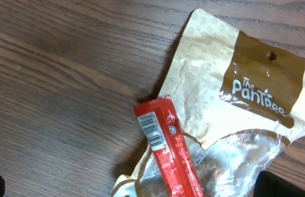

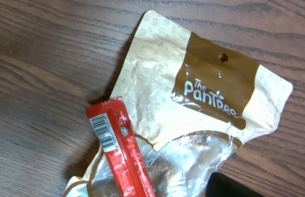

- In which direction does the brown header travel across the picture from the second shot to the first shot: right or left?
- right
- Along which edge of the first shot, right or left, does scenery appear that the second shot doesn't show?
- left
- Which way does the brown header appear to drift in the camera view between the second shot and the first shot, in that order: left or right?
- right
